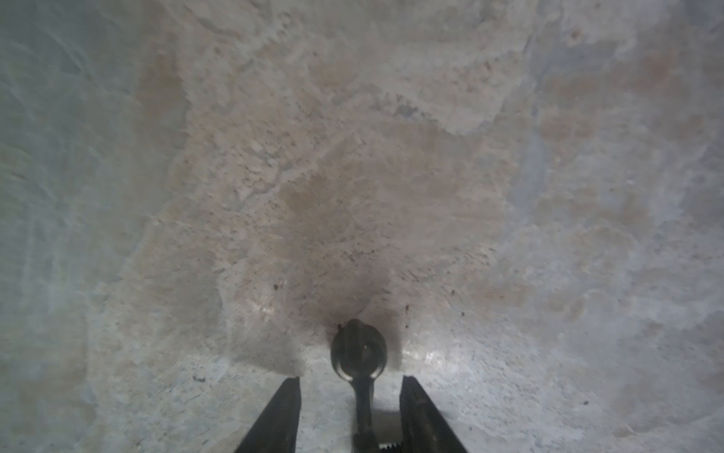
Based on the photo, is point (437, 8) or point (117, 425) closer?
point (437, 8)

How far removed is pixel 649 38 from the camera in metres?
0.08

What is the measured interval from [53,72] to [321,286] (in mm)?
95

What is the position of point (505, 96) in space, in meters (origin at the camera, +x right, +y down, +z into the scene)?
(0.042, -0.035, 0.081)

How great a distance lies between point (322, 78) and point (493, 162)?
57 millimetres

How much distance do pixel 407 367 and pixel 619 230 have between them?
0.281ft

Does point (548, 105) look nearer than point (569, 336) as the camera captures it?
Yes

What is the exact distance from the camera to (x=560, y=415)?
0.11 meters

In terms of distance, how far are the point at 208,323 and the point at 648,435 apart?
0.19 m

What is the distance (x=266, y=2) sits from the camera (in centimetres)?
7.1

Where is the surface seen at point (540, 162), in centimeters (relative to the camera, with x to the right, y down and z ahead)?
(5.5, -1.8, 8.6)

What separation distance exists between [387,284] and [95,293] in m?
0.10

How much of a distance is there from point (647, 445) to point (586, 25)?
0.16m

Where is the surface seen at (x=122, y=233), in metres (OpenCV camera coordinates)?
(-0.078, 0.002, 0.082)

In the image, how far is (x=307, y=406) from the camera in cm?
10.3

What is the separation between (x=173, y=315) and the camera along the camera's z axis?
0.09m

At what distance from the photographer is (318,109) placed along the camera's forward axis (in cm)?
7.8

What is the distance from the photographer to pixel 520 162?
85 millimetres

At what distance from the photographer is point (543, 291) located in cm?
9.7

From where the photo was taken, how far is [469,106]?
0.08 metres

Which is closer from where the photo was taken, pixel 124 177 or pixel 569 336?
pixel 124 177
